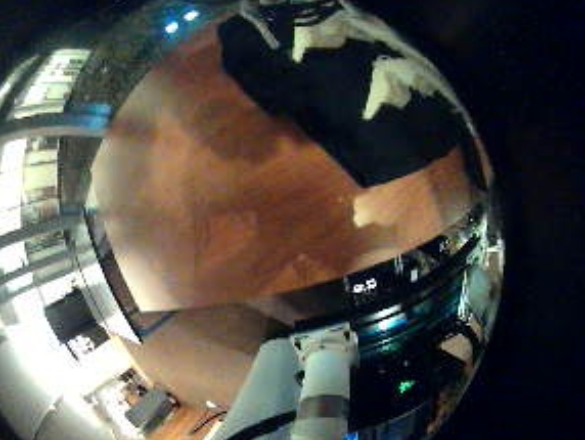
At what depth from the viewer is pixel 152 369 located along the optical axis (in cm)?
152.1

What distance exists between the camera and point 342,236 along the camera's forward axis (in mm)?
209

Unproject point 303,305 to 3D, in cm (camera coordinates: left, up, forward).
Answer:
(-11.2, -58.5, 100.0)

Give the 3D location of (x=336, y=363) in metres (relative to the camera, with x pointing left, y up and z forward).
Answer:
(-0.113, -0.258, 0.226)

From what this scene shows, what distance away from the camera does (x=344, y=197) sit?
0.20 m

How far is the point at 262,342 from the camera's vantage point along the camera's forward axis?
107.2cm

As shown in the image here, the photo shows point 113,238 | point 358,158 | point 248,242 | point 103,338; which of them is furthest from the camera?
point 103,338

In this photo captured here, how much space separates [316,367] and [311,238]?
9.98 inches

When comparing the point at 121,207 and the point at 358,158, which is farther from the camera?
the point at 121,207

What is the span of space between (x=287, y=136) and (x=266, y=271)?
192 millimetres

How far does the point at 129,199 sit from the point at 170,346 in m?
2.55

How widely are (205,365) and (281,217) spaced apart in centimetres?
235.6

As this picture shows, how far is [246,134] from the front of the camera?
204 millimetres

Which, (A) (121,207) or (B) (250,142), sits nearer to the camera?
(B) (250,142)

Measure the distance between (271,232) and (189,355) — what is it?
2407 mm

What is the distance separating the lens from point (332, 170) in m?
0.20

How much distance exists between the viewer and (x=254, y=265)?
221mm

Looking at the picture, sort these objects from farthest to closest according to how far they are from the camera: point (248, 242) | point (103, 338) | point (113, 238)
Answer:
point (103, 338)
point (113, 238)
point (248, 242)

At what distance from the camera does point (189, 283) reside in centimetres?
23.6

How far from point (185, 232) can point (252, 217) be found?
0.13 m

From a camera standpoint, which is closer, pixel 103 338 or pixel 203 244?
pixel 203 244

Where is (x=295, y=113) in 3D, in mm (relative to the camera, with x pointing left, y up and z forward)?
(-13, 127, 173)

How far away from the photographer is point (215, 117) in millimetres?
203
